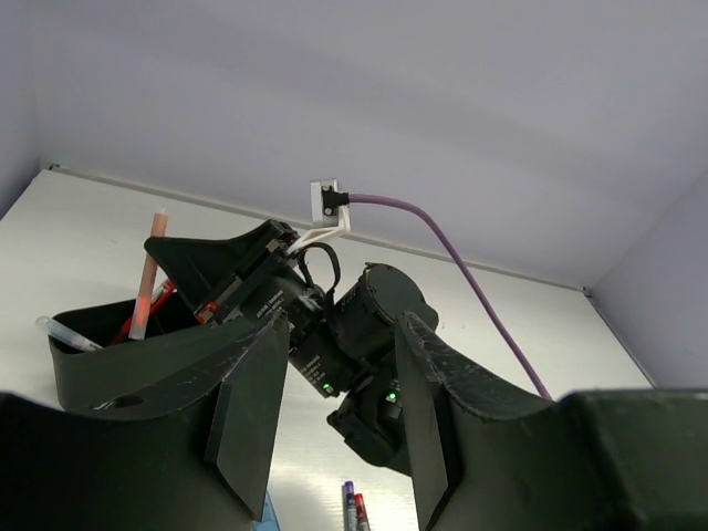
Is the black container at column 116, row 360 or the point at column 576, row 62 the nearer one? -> the black container at column 116, row 360
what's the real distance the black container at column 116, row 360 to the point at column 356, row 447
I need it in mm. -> 229 millimeters
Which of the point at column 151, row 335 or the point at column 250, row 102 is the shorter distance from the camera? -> the point at column 151, row 335
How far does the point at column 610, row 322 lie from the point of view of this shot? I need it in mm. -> 1009 millimeters
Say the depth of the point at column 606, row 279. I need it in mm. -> 1049 millimeters
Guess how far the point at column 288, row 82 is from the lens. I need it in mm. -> 663 millimeters
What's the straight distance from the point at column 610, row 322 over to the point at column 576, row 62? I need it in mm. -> 602 millimeters
